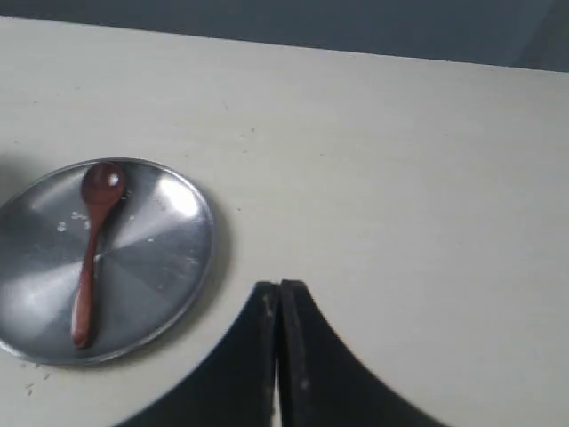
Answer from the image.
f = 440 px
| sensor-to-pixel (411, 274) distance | 411 mm |
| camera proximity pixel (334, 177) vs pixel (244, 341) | Pixel (244, 341) |
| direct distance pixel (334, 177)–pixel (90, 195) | 246 mm |
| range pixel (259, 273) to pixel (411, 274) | 142 mm |
